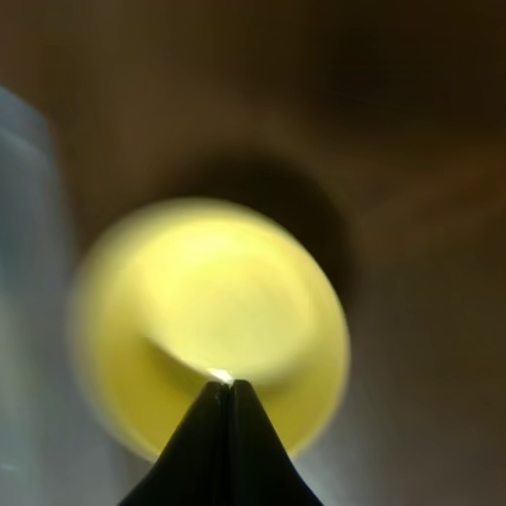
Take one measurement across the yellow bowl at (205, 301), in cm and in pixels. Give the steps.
Physical span ≈ 16.6 cm
Opposite edges: (70, 333), (343, 322)
Span in pixels = √((343 - 70)² + (333 - 322)²) = 273 px
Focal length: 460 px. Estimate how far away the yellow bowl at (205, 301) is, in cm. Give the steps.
Distance = focal length × physical span / span in pixels = 460 × 16.6 / 273 = 28.0 cm
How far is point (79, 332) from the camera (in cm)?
28.6
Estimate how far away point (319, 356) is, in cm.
25.3
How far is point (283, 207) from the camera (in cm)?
25.9
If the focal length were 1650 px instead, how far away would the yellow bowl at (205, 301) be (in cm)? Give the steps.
Distance = focal length × physical span / span in pixels = 1650 × 16.6 / 273 = 100.3 cm
